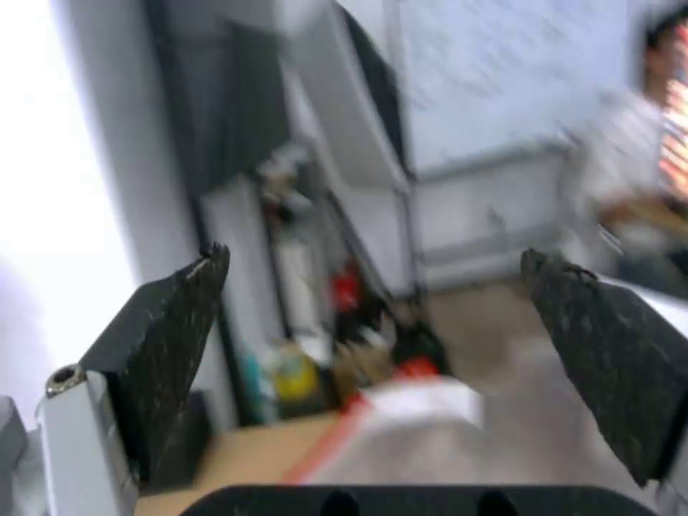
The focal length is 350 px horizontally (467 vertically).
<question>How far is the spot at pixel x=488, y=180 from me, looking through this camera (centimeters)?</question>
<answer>About 294.9 centimetres</answer>
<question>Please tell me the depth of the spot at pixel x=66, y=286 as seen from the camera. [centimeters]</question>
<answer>About 74.6 centimetres</answer>
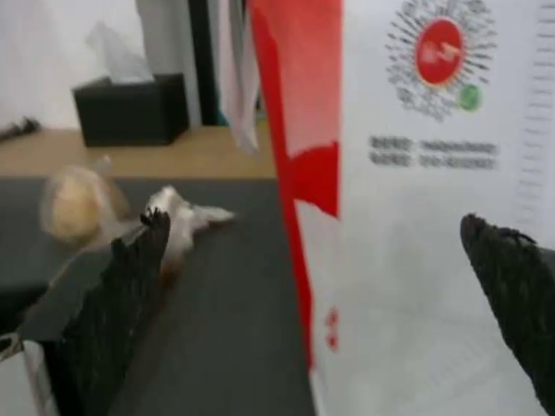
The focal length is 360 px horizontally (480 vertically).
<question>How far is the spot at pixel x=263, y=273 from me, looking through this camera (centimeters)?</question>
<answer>About 40.1 centimetres</answer>
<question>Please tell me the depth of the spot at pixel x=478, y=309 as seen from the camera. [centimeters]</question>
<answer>About 17.7 centimetres</answer>
